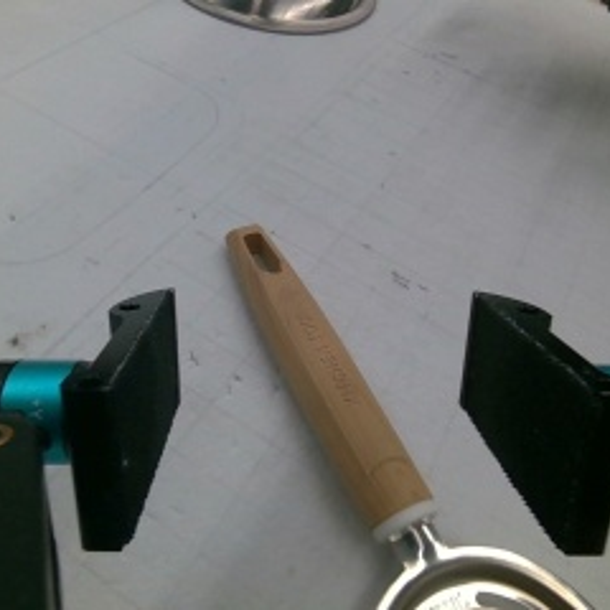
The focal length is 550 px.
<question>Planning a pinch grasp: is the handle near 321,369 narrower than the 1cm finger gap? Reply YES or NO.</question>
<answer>NO.</answer>
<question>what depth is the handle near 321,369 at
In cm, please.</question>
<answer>17.5</answer>
